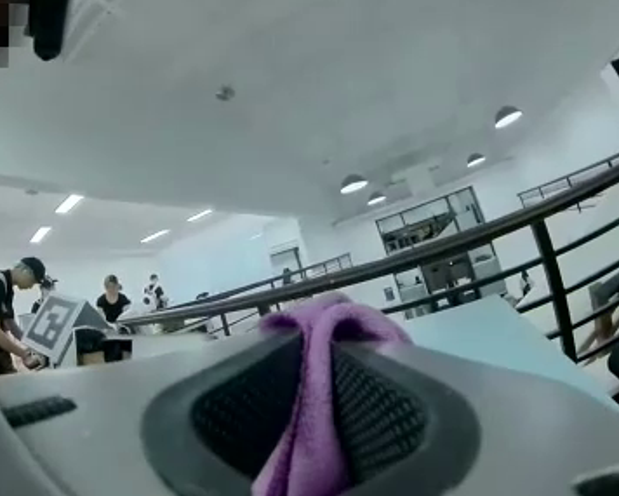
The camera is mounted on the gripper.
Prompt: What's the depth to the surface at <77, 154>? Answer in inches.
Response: Depth: 71.7 in.

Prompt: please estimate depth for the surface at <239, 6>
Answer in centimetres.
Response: Approximately 185.4 cm.

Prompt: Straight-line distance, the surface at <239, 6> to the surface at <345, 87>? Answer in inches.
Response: The distance is about 77.7 in.

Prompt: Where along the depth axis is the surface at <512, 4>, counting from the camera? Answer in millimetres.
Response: I'd say 1998 mm.

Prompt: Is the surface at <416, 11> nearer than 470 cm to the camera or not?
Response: yes

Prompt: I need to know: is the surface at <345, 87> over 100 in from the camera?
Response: yes

